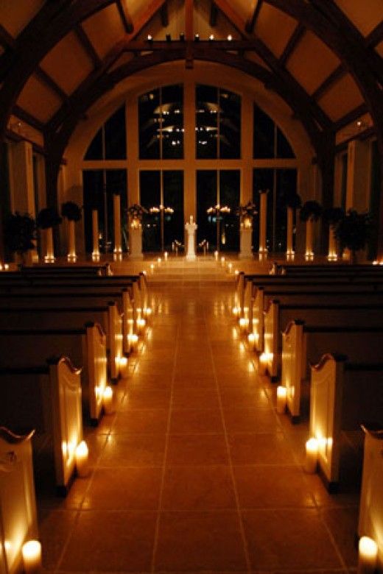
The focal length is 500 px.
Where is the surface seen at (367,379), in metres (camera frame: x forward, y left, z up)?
(3.00, -1.04, -0.55)

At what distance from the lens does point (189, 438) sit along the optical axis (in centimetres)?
364

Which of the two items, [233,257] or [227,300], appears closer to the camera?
[227,300]

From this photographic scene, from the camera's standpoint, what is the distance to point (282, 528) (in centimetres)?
257

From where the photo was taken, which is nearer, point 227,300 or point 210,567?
point 210,567

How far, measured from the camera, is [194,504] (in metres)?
2.78

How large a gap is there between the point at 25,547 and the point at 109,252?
16.6 metres

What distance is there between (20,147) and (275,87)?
24.8ft

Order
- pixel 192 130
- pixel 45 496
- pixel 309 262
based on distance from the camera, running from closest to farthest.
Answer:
1. pixel 45 496
2. pixel 309 262
3. pixel 192 130

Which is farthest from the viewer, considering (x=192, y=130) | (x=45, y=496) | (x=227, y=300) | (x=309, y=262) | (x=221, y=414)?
(x=192, y=130)

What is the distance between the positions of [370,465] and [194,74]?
16.9 meters

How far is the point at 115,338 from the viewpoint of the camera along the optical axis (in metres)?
4.85

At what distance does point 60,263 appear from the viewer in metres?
13.9

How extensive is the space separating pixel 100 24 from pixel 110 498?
12689mm

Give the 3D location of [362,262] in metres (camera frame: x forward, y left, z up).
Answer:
(13.34, -4.51, 0.65)

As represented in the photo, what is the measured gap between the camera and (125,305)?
5648 mm

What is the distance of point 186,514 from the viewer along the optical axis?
2689 millimetres

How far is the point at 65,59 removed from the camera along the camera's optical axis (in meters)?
12.9

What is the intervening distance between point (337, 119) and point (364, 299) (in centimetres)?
1093

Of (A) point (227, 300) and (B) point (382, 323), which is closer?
(B) point (382, 323)

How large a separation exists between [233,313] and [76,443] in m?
5.47

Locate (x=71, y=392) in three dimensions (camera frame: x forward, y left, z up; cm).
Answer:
(304, 73, -64)

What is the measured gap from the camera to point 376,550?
2115 millimetres
